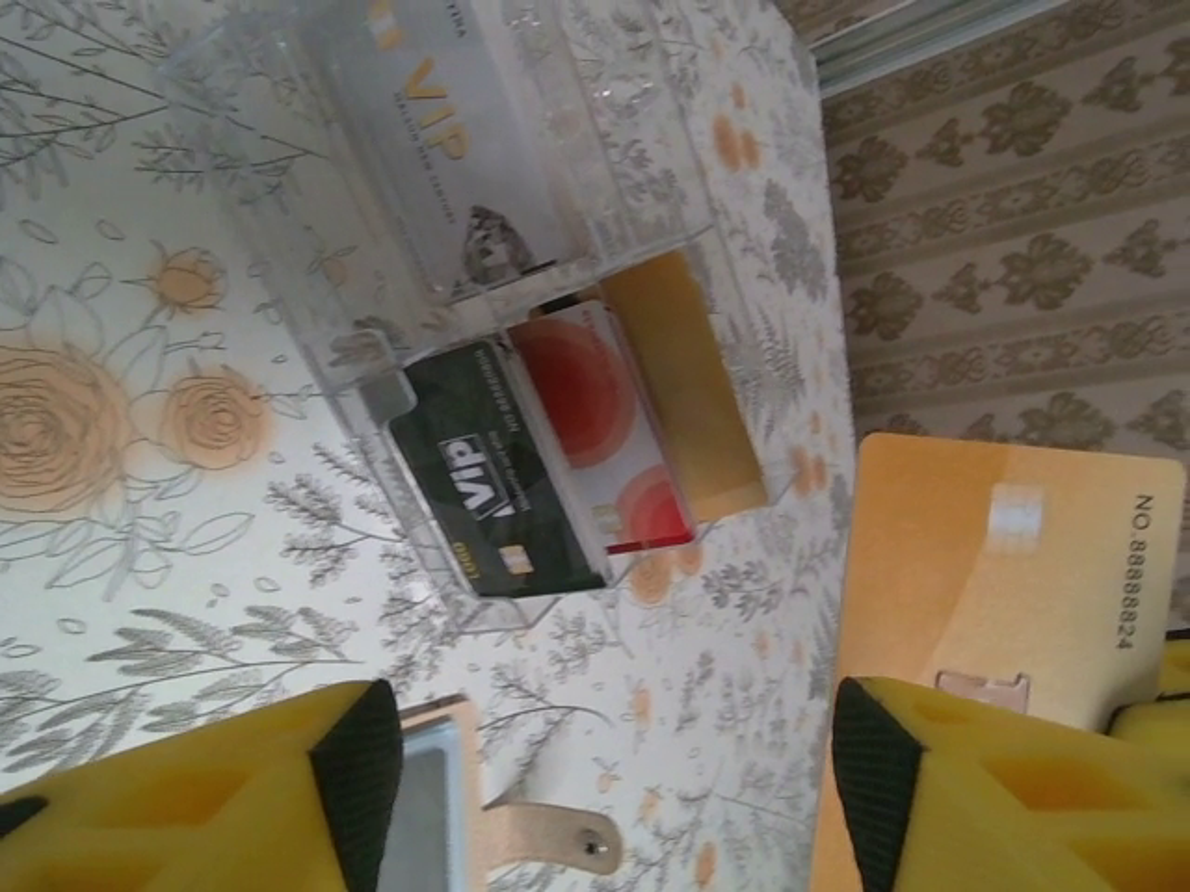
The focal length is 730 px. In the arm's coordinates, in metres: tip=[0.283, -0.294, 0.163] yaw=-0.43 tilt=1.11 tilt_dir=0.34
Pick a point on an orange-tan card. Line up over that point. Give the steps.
Orange-tan card: pixel (1010, 567)
Spot straight below the gripper: (128, 670)
Offset right in the picture ≈ 0.047 m
Offset up in the picture ≈ 0.017 m
Picture right, in the arm's axes = (cos(yaw), sin(yaw)) = (cos(-0.43), sin(-0.43)) = (0.909, -0.417)
Picture up, in the arm's axes = (-sin(yaw), cos(yaw)) = (0.417, 0.909)
Move = offset right * picture right + offset up * picture up = 0.047 * (0.909, -0.417) + 0.017 * (0.417, 0.909) = (0.050, -0.004) m
Target = tip + move = (0.283, -0.294) + (0.050, -0.004) = (0.333, -0.298) m
Length of the move = sqrt(0.050^2 + (-0.004)^2) = 0.050 m
Lined up before moving (within 0.02 m)? 0.050 >= 0.02, so no
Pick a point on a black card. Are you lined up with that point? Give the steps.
Black card: pixel (469, 446)
Spot straight below the gripper: (128, 670)
Offset right in the picture ≈ 0.076 m
Offset up in the picture ≈ 0.064 m
Picture right, in the arm's axes = (cos(yaw), sin(yaw)) = (cos(-0.43), sin(-0.43)) = (0.909, -0.417)
Picture up, in the arm's axes = (-sin(yaw), cos(yaw)) = (0.417, 0.909)
Move = offset right * picture right + offset up * picture up = 0.076 * (0.909, -0.417) + 0.064 * (0.417, 0.909) = (0.096, 0.026) m
Target = tip + move = (0.283, -0.294) + (0.096, 0.026) = (0.379, -0.268) m
Length of the move = sqrt(0.096^2 + 0.026^2) = 0.099 m
Lined up (within 0.02 m)? 0.099 >= 0.02, so no
